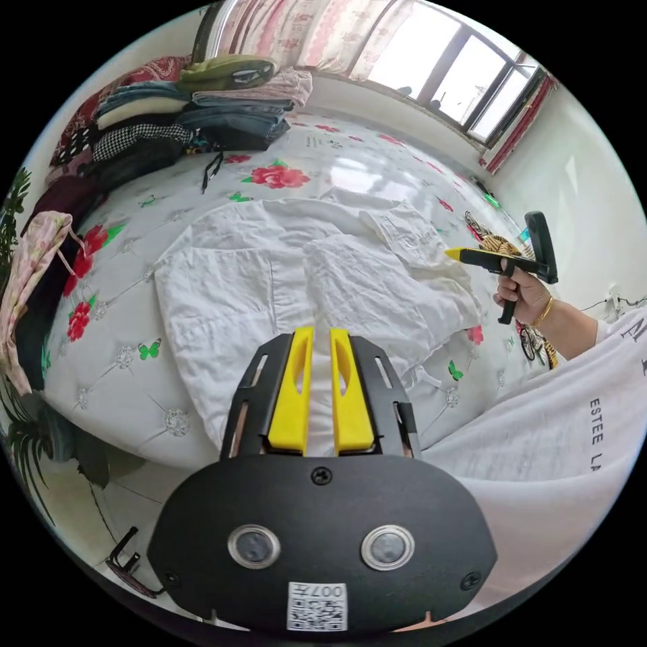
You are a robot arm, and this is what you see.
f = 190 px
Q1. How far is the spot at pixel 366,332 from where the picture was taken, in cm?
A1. 24.5 centimetres

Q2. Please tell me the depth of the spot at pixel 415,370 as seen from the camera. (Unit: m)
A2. 0.275 metres

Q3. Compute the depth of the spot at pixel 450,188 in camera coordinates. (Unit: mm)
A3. 801 millimetres

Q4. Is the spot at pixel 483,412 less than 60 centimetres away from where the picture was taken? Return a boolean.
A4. true

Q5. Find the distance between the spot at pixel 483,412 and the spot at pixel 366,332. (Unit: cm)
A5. 31.7 centimetres

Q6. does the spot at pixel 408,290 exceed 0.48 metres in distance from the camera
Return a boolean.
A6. false

